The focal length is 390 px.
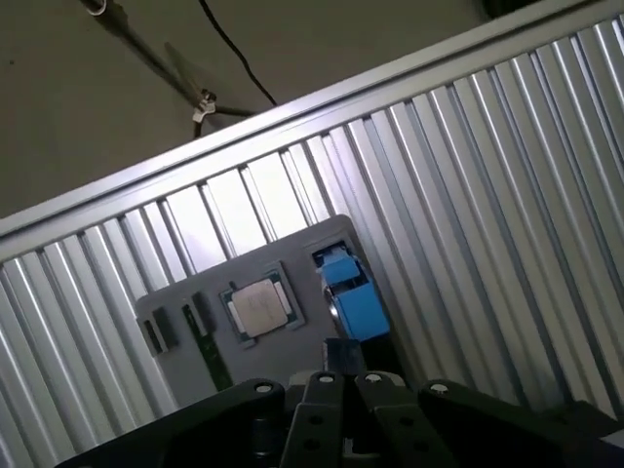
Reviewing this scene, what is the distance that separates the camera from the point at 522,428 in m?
0.085

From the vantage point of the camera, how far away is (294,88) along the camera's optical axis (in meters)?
1.120

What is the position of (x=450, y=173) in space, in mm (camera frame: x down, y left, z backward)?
(-59, -124, -345)

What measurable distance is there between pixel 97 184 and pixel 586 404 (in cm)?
47.3

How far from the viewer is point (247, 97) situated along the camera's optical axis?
1.100 meters

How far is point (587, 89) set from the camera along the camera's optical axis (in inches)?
13.61

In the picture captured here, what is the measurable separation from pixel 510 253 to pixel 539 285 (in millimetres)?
40

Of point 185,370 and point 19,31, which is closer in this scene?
point 185,370

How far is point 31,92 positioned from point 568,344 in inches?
54.29

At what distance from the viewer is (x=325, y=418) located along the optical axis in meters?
0.089

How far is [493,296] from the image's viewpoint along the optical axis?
0.348 meters

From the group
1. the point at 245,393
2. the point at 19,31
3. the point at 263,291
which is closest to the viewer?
the point at 245,393

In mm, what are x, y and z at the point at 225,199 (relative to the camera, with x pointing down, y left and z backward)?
(-35, 77, -342)

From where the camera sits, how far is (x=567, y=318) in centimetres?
34.9

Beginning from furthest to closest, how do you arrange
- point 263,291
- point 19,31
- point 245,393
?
point 19,31, point 263,291, point 245,393

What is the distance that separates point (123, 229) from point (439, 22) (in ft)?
3.808

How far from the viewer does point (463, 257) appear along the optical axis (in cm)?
34.9

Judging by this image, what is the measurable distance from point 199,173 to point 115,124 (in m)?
0.930

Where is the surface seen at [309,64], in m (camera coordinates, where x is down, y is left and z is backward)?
(-0.509, 0.009, -1.120)

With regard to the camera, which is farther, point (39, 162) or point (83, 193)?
point (39, 162)

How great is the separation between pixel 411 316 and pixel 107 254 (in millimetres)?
279

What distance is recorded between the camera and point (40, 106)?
1092 millimetres

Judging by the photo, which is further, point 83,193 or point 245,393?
point 83,193
